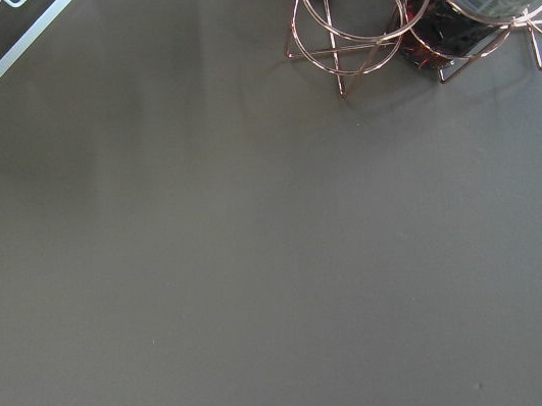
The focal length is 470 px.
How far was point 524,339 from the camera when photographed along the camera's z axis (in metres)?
0.405

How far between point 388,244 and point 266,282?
0.109 meters

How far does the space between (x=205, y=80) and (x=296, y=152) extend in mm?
103

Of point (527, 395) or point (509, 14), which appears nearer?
point (509, 14)

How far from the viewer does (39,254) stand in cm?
39.5

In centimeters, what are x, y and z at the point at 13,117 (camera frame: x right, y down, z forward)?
(-22.4, -7.4, 40.7)

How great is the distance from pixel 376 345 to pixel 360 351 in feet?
0.045

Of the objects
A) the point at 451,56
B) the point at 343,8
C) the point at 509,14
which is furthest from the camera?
the point at 343,8

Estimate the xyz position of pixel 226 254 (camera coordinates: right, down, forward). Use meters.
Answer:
(-0.038, 0.044, 0.402)

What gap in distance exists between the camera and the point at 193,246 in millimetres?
402

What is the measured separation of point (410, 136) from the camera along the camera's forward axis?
0.420 metres

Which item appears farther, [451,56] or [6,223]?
[6,223]

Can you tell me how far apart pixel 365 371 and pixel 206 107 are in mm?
262

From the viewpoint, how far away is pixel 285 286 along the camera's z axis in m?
0.401

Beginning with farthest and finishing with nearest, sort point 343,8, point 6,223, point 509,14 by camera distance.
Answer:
point 343,8
point 6,223
point 509,14

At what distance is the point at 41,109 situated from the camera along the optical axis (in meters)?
0.408

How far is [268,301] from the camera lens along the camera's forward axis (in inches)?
15.73

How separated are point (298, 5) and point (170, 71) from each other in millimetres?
129

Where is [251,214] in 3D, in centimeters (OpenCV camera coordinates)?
(-1.7, 1.0, 40.7)

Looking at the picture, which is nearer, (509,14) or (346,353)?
(509,14)

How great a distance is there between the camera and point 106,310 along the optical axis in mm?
393

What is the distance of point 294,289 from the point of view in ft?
1.317

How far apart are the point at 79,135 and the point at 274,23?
19.8 cm
